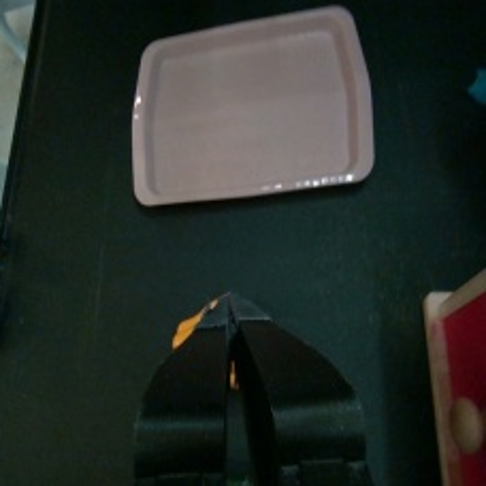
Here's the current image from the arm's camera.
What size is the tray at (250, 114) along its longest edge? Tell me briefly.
Maybe 0.240 m.
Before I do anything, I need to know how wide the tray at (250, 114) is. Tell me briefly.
I'd say 0.163 m.
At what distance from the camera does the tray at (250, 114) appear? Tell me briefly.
Its depth is about 0.340 m.
